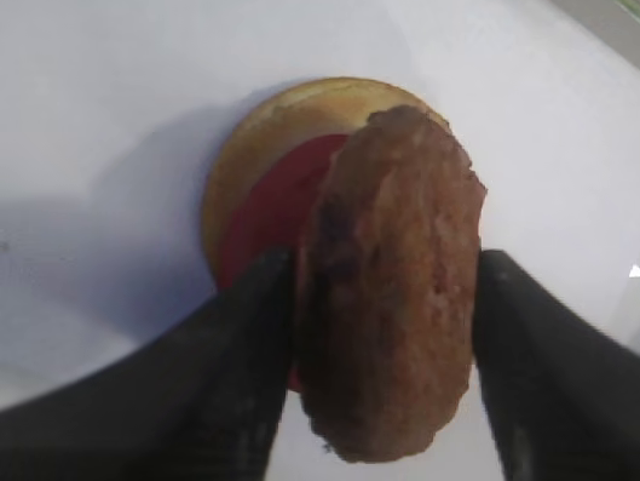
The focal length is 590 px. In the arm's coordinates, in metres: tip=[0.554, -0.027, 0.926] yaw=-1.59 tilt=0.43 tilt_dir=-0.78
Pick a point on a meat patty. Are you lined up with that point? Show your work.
Meat patty: at (387, 328)
Spot straight below the gripper: (388, 293)
Gap right in the image ≈ -0.007 m
Gap up in the image ≈ 0.000 m
Image right, in the arm's axes = (cos(yaw), sin(yaw)) = (cos(-1.59), sin(-1.59)) = (-0.019, -1.000)
Image up, in the arm's axes = (-sin(yaw), cos(yaw)) = (1.000, -0.019)
Move = gap right × image right + gap up × image up = -0.007 × (-0.019, -1.000) + 0.000 × (1.000, -0.019) = (0.000, 0.007) m
New position = tip + move = (0.554, -0.027) + (0.000, 0.007) = (0.554, -0.020) m
Length of the move = √(0.000² + 0.007²) = 0.007 m
Lined up (within 0.02 m)? 0.007 < 0.02, so yes
